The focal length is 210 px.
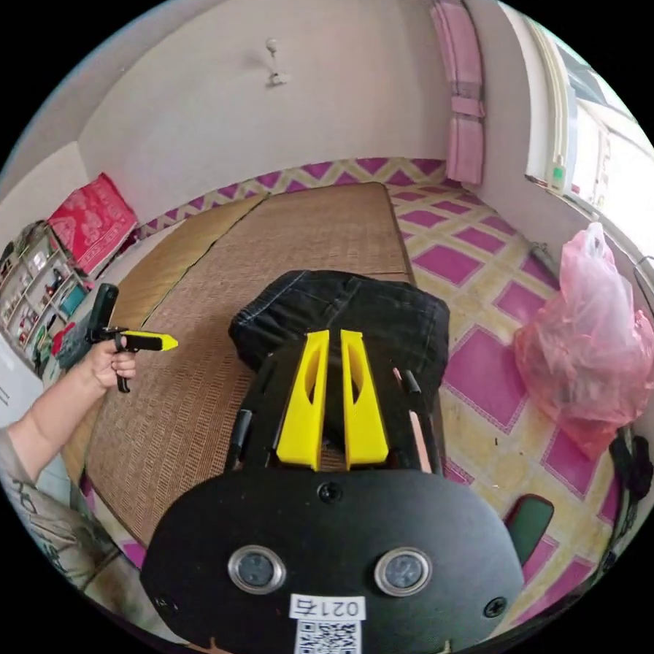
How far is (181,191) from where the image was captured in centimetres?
188.5

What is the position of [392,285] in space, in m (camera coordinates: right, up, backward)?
(0.155, 0.099, -0.474)

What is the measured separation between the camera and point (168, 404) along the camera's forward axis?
0.433 meters

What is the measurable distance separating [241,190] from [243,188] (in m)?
0.032

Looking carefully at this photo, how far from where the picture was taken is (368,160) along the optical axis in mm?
1541

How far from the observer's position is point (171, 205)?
6.587 feet

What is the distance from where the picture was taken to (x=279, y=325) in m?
0.456

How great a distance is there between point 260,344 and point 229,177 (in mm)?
2342

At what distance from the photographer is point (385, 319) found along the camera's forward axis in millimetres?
416

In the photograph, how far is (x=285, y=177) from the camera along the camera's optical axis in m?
1.758

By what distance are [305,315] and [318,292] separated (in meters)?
0.079

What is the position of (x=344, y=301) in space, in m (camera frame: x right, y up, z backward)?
(0.039, 0.060, -0.470)

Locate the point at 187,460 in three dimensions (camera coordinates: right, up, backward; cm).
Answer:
(-30.9, -28.4, -33.2)

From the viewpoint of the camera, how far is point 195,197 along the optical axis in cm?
194.9

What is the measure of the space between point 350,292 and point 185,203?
2.796 m

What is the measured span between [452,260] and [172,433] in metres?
1.022

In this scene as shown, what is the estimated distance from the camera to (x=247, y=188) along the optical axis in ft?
6.131
